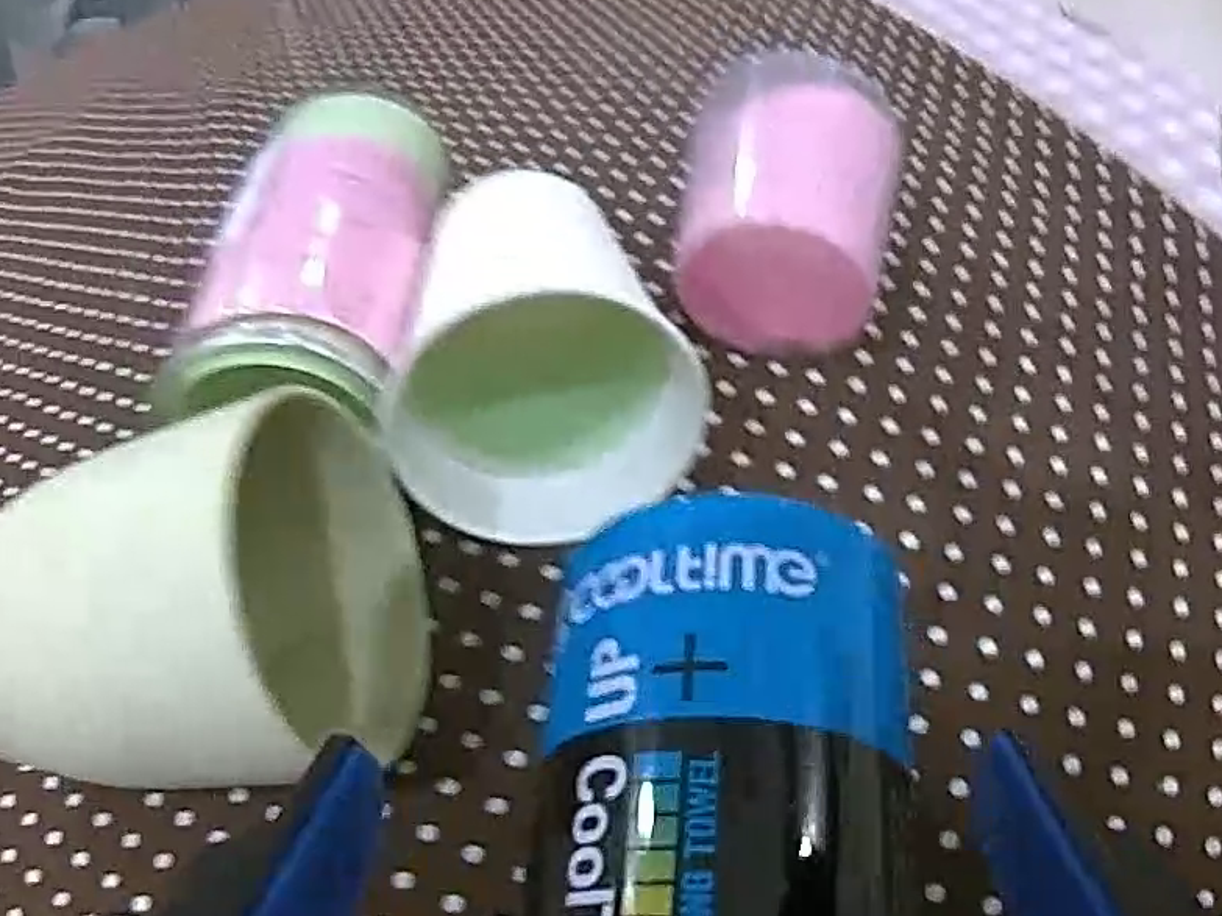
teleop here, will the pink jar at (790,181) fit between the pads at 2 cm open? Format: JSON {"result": false}
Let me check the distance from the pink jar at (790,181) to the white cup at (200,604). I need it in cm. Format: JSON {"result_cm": 17.1}
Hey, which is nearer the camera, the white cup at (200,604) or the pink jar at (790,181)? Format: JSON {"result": "white cup"}
